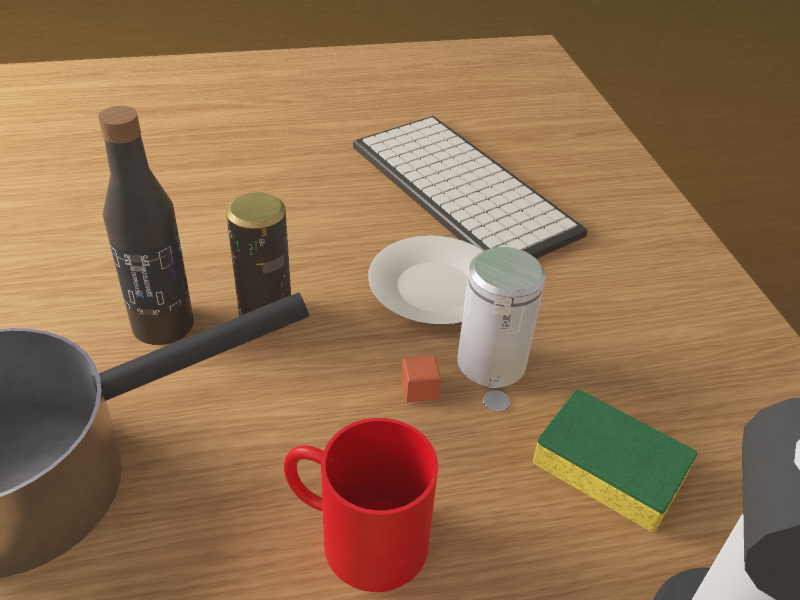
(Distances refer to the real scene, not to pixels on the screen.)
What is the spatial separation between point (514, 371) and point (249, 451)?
248mm

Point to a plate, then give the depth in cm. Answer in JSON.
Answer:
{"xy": [423, 278], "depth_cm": 85.4}

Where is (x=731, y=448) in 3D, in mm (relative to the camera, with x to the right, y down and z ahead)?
(293, 131, 707)

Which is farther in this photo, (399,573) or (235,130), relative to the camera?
(235,130)

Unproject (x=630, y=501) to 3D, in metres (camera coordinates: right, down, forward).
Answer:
(0.183, 0.160, 0.634)

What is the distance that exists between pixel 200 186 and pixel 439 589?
581mm

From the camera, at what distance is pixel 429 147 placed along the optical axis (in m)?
1.026

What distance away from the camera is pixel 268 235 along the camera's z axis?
0.711m

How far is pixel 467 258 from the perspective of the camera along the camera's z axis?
0.871 metres

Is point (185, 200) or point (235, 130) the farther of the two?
point (235, 130)

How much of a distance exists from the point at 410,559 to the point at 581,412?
0.205m

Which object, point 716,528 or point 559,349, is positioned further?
point 559,349

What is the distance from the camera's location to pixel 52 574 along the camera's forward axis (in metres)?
0.593

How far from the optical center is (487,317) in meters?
0.688

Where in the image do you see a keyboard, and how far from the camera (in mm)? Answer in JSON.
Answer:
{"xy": [468, 189], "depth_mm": 960}

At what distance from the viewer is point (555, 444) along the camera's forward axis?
0.660m

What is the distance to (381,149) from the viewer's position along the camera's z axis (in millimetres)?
1018

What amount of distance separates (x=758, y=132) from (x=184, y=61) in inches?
73.45

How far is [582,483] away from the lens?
25.91 inches
